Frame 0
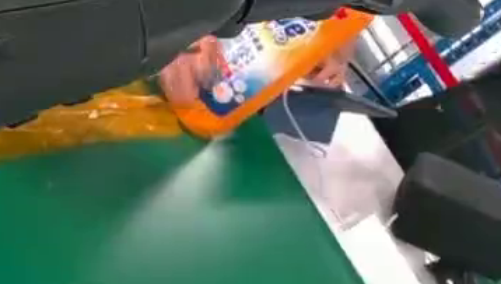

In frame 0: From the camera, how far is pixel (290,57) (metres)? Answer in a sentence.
Relative to the camera, pixel (290,57) sits at a depth of 0.569 metres.
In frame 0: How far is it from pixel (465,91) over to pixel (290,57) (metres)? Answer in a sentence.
A straight line from pixel (465,91) to pixel (290,57) would be 1.647 metres long.
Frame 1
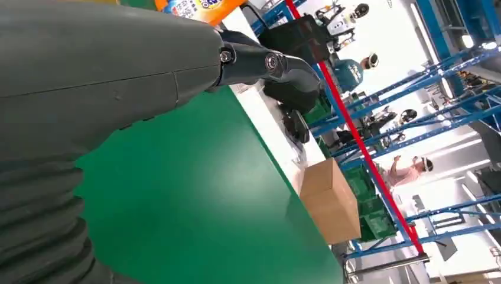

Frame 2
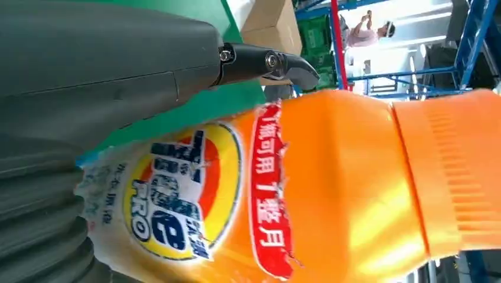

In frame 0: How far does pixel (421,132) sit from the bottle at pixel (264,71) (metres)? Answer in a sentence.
In the real scene, the bottle at pixel (264,71) and pixel (421,132) are separated by 1.616 metres, point to point.
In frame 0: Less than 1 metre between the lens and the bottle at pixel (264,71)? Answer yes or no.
yes
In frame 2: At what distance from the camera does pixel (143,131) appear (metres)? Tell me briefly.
The camera sees pixel (143,131) at a depth of 0.409 metres.
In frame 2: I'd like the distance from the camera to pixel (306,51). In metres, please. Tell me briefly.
Looking through the camera, pixel (306,51) is about 2.548 metres away.
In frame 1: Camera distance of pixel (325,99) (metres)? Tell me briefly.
The z-distance from the camera to pixel (325,99) is 2.310 metres.
